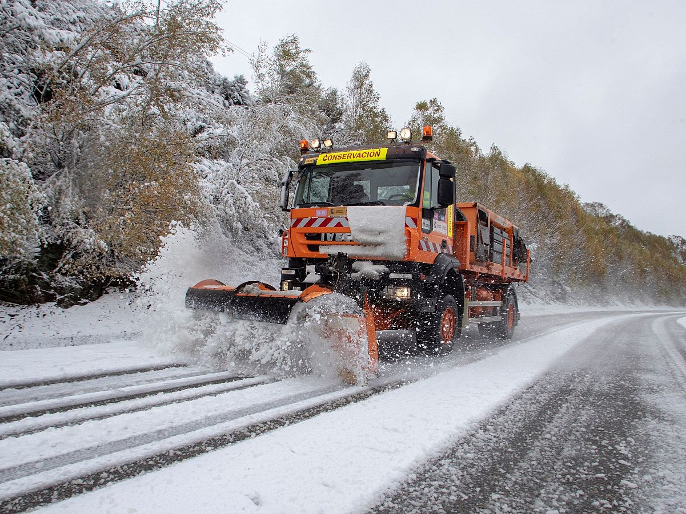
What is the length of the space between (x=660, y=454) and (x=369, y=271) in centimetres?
350

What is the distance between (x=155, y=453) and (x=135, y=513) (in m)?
0.69

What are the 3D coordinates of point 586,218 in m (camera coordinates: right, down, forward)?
(27.82, -4.38, 48.18)

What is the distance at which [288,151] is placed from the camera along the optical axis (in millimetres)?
16663

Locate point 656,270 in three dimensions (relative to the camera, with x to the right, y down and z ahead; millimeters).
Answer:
(55060, 2376, 73612)

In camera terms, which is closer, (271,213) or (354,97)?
(271,213)

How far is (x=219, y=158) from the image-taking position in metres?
15.2

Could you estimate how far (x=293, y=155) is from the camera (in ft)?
55.6

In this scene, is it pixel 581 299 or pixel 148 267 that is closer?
pixel 148 267

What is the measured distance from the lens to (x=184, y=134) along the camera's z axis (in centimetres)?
1006

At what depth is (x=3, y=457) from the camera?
8.48ft

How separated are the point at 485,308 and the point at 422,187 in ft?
12.8

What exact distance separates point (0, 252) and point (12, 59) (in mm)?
5661

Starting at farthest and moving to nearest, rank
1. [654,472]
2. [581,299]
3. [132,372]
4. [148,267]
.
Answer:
[581,299] > [148,267] > [132,372] > [654,472]

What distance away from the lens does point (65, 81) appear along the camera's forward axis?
9.95m

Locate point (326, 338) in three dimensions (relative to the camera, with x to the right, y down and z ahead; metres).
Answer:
(-0.17, 0.86, 4.62)

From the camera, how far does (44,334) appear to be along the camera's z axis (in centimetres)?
767

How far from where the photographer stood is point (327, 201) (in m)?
6.30

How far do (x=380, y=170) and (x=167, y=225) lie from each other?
5210mm

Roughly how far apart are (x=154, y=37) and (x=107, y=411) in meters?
9.44

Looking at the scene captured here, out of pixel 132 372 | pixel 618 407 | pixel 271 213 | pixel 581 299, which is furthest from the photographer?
pixel 581 299

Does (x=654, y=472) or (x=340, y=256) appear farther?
(x=340, y=256)

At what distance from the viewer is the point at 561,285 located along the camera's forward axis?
138ft
